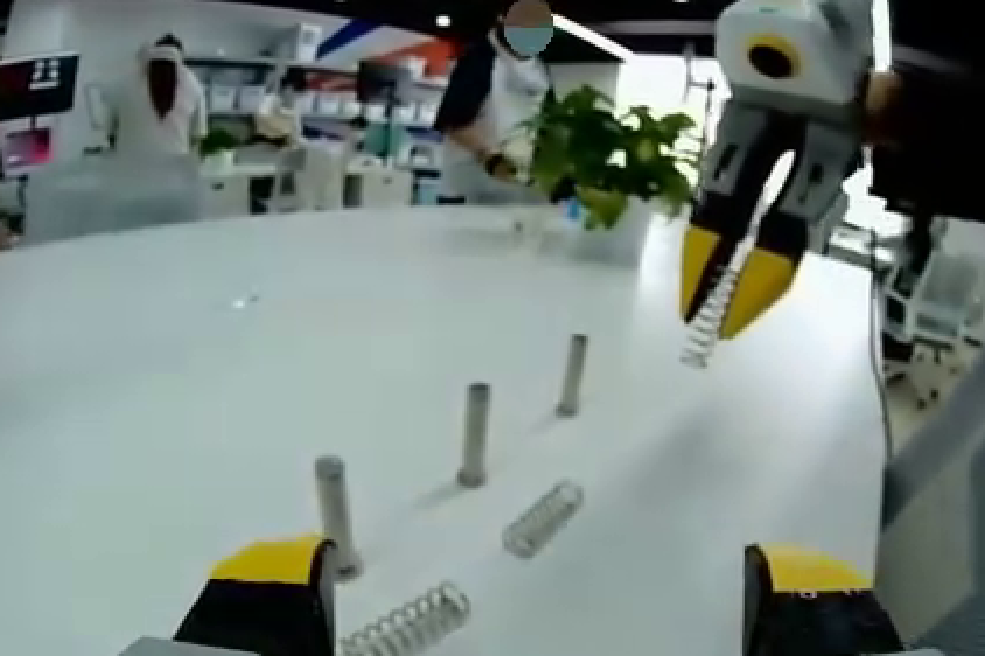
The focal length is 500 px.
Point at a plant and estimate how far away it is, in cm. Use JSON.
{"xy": [612, 157], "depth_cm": 86.9}
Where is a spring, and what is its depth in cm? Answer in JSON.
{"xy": [524, 538], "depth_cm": 21.9}
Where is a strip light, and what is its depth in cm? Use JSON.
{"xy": [591, 36], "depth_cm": 490.2}
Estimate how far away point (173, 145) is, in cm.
165.0
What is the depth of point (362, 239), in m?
0.874
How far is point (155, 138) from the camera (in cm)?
155.6
